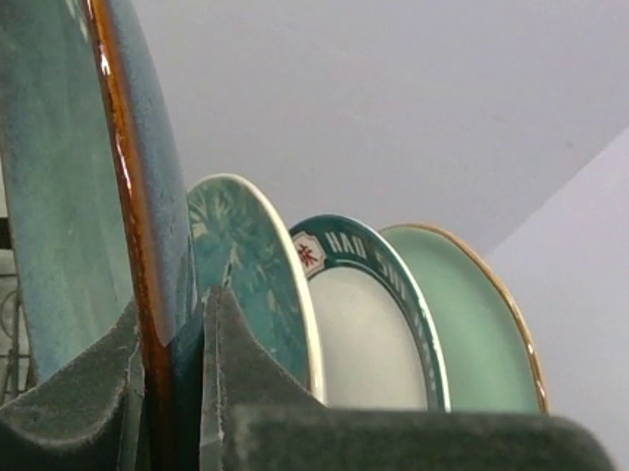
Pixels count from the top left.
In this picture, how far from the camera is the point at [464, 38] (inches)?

24.0 inches

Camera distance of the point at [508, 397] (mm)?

311 millimeters

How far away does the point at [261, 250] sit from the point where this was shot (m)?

0.283 meters

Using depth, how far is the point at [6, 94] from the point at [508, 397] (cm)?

25.7 centimeters

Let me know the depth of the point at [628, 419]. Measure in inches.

25.1 inches

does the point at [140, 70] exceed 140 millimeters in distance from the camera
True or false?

False

